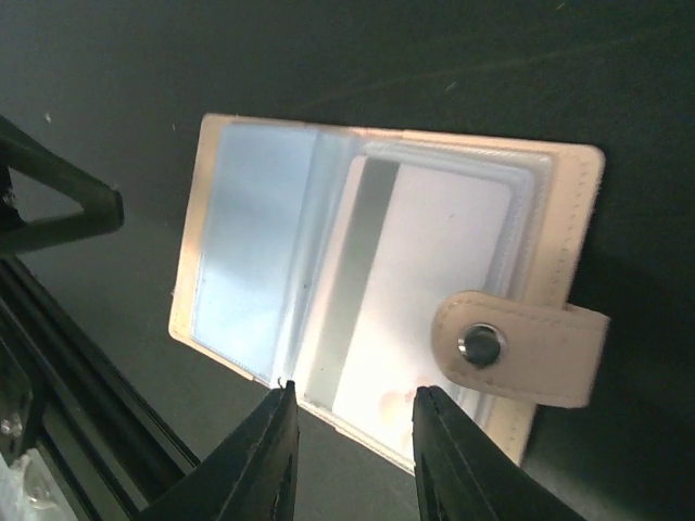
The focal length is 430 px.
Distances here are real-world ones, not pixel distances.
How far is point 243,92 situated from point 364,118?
0.221 feet

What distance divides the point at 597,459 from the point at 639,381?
23 millimetres

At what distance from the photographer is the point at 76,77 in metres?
0.283

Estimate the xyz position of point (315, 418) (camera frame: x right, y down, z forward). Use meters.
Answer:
(-0.010, 0.058, 0.157)

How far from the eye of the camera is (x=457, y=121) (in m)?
0.132

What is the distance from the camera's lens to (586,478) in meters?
0.107

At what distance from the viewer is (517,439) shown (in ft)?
0.373

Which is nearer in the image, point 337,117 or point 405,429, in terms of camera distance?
point 405,429

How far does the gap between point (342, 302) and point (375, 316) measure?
0.013 metres

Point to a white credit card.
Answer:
[434, 294]

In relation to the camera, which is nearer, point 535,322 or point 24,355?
point 535,322

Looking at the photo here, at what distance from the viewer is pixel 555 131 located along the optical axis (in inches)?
4.54

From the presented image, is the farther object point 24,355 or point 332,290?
point 24,355

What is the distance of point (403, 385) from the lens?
132 millimetres

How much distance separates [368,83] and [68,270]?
0.774ft

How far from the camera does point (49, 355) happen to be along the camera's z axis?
0.940 ft

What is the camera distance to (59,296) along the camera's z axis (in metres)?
0.282

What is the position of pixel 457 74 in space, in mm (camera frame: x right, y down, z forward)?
(36, -59, 132)
